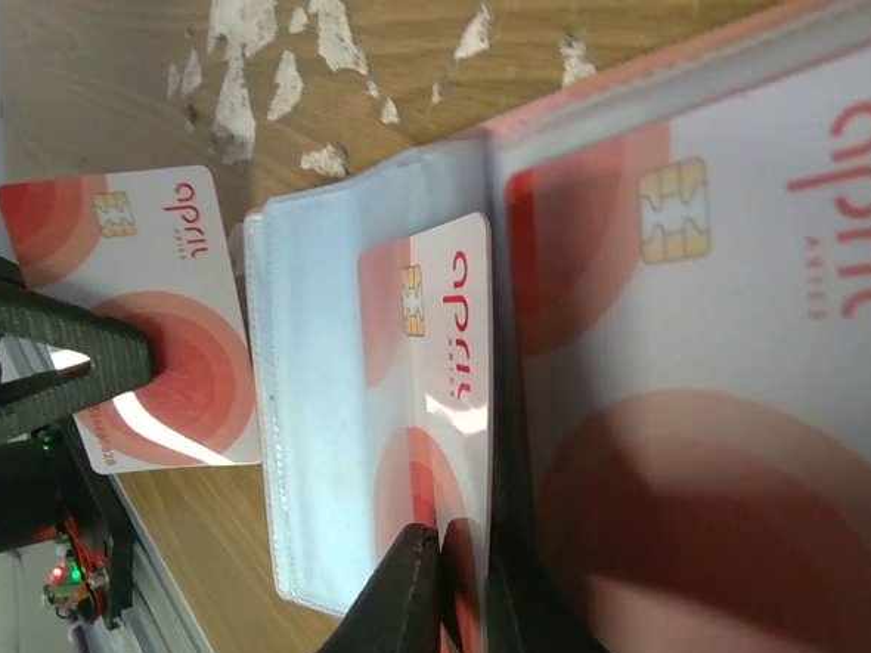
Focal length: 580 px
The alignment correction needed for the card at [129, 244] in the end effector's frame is 88 millimeters left and 31 millimeters up.
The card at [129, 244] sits 152 millimeters from the camera.
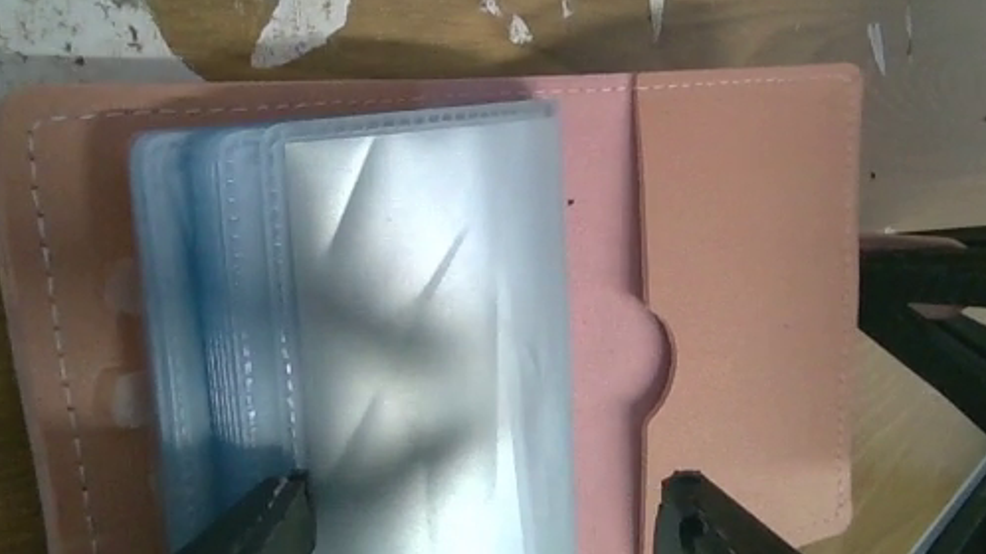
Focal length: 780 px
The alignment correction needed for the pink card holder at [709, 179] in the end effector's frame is 42 millimeters right and 22 millimeters up.
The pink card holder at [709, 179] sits 141 millimeters from the camera.
